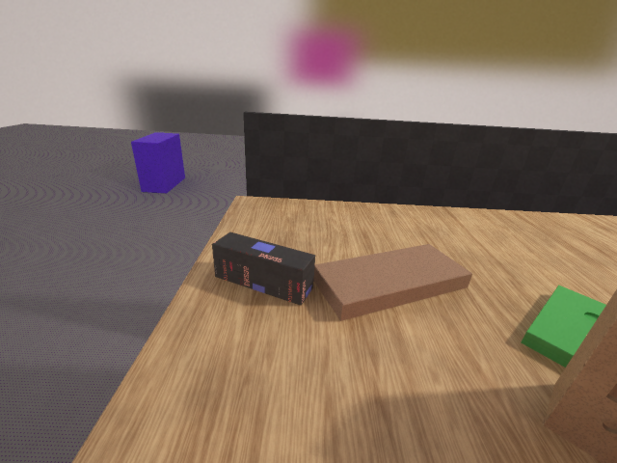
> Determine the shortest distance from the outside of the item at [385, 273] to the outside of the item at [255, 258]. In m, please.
0.006
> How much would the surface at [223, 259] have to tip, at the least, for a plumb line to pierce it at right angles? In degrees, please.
90
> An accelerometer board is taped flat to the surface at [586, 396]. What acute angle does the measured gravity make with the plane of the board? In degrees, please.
0
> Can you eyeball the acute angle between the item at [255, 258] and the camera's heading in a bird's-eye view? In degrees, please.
68
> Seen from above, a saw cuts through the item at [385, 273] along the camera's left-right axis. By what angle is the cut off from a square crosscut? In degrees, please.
66
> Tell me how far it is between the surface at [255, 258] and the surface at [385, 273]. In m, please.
0.144
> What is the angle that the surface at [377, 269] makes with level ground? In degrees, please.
0
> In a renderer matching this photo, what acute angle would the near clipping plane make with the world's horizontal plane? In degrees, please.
63
